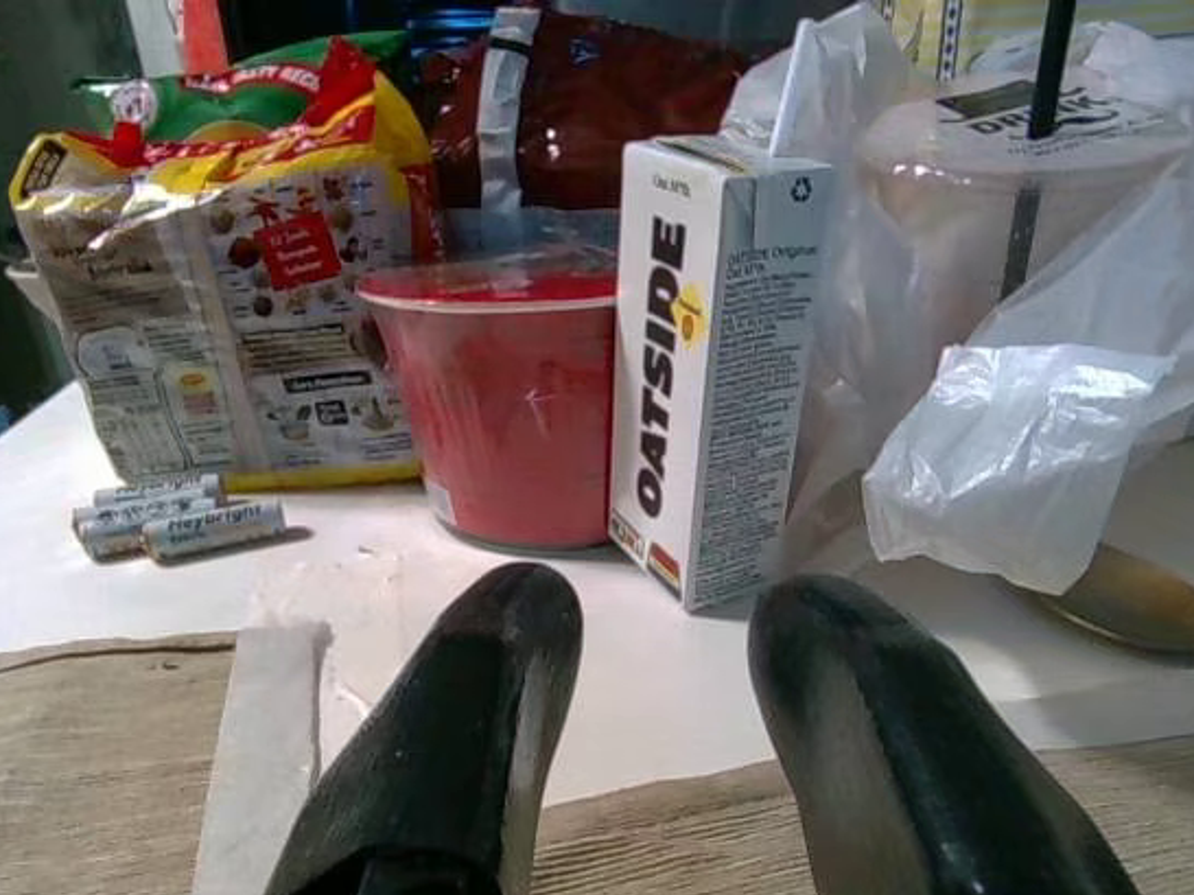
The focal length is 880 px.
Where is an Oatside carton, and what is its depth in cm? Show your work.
Position in the image: (711, 362)
Edge pixels: (692, 611), (731, 142)
Size in pixels = √((731 − 692)² + (611 − 142)²) = 471 px
Actual size ≈ 12.2 cm
Depth = focal length × actual size ÷ size in pixels = 880 × 12.2 ÷ 471 = 22.8 cm
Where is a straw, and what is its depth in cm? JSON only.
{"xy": [1050, 82], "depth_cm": 20.4}
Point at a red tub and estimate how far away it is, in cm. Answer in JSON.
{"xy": [508, 397], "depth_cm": 26.0}
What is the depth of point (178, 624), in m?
0.257
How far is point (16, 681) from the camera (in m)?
0.228
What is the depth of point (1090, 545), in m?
0.150
